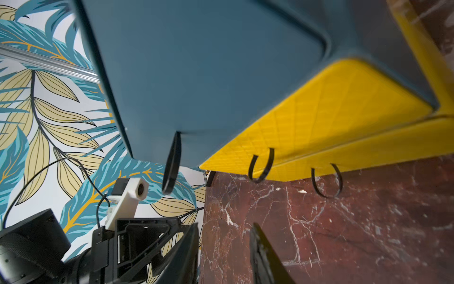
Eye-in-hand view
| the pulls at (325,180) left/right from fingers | 0.129 m to the right |
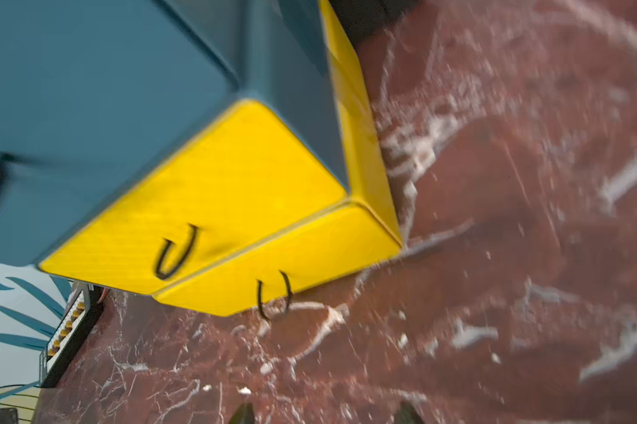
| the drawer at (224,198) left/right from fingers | 0.048 m to the left |
